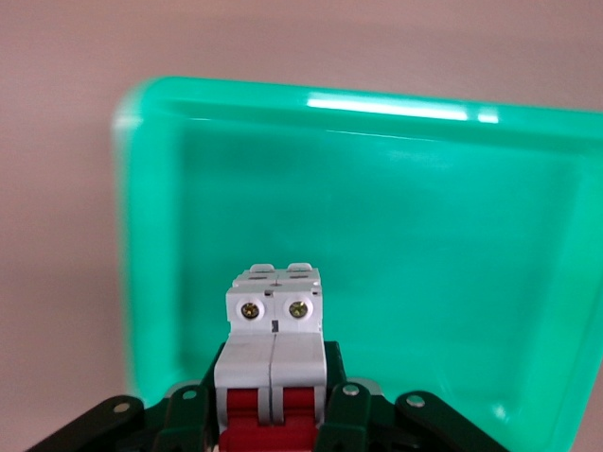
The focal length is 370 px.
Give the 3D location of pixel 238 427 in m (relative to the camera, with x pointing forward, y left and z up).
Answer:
(0.111, 0.019, -0.062)

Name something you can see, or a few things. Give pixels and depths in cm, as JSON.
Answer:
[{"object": "circuit breaker", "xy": [275, 350], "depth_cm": 12.4}]

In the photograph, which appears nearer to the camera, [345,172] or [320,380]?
[320,380]

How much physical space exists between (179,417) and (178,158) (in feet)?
0.646

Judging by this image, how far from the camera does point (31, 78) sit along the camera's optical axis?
260 mm

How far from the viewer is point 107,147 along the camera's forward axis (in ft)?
0.879

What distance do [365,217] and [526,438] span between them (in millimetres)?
213

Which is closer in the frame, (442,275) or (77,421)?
(77,421)

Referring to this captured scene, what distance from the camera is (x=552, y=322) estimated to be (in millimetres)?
267

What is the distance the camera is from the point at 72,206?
28.2 centimetres

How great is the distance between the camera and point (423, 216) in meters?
0.261

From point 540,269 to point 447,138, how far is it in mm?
120

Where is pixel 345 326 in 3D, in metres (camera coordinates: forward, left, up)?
(0.288, -0.035, -0.079)

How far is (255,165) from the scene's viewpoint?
0.262 meters

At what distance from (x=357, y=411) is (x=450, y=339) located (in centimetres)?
20.8

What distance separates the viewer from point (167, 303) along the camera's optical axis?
0.283 meters

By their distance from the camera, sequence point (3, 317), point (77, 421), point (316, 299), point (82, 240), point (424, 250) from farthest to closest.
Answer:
point (3, 317), point (82, 240), point (424, 250), point (316, 299), point (77, 421)

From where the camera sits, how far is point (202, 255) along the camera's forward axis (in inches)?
11.15
